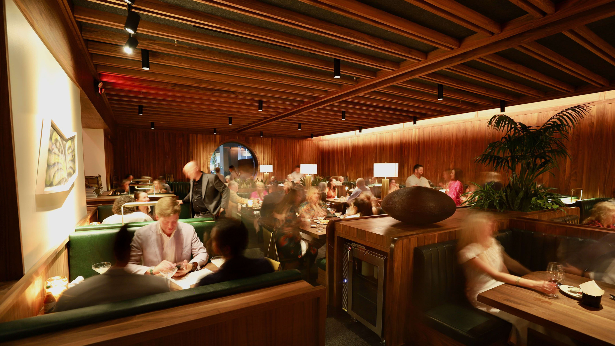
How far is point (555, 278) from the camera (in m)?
1.883
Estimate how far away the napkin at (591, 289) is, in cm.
163.3
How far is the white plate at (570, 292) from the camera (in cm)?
179.9
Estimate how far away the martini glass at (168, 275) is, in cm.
188.4
